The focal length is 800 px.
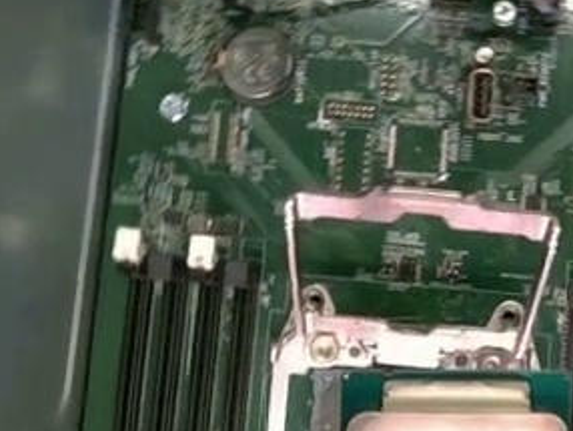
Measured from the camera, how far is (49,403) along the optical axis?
8.94 inches

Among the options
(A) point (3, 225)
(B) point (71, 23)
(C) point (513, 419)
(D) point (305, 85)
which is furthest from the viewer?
(D) point (305, 85)

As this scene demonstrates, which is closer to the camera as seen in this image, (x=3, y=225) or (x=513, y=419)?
(x=513, y=419)

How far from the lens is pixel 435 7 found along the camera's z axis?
0.741 ft

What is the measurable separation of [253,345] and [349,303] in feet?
0.10

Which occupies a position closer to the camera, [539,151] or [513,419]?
[513,419]

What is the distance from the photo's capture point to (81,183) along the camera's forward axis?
0.23 m

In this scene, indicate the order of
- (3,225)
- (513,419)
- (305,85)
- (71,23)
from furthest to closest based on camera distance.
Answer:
(305,85) > (71,23) > (3,225) > (513,419)

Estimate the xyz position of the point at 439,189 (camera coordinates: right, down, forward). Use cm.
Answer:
(4.4, -0.7, 22.7)

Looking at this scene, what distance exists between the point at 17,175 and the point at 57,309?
0.05 m

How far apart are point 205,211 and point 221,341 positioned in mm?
37

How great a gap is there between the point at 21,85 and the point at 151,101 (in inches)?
2.15

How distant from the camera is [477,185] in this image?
0.737 ft

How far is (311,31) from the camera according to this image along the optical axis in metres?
0.23

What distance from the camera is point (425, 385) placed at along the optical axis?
6.20 inches

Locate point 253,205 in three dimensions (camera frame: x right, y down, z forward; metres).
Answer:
(-0.009, -0.003, 0.235)

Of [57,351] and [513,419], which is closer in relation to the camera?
[513,419]

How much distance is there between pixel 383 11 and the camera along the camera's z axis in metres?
0.23

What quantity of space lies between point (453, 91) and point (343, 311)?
71 mm

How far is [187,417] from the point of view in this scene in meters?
0.24

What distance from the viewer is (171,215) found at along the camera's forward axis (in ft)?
0.78

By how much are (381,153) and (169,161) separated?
62mm

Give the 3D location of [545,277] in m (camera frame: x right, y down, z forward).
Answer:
(0.074, 0.018, 0.222)
